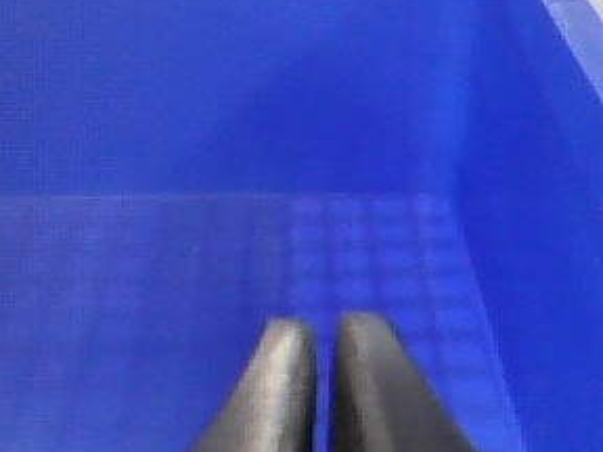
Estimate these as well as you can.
[INFO] 3D dist pixel (202, 348) to pixel (308, 260) (centimeters): 7.4
[INFO] camera range to pixel (202, 348) (centimeters): 43.2
[INFO] measured depth of pixel (135, 13) (centimeters): 47.6
[INFO] range to pixel (155, 344) (centimeters): 43.5
